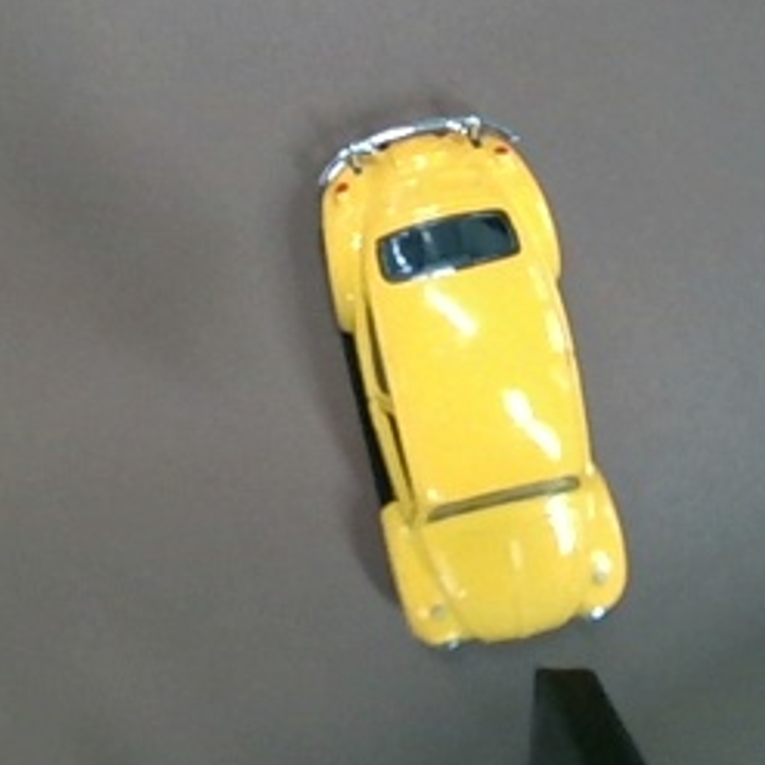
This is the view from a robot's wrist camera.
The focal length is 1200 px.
Q: Estimate the actual length of the yellow beetle car.
A: I'd say 10.6cm.
Q: Quick check: width of the yellow beetle car?
A: 4.3cm
Q: Depth of the yellow beetle car from the viewer?
A: The yellow beetle car sits about 23.6cm away.
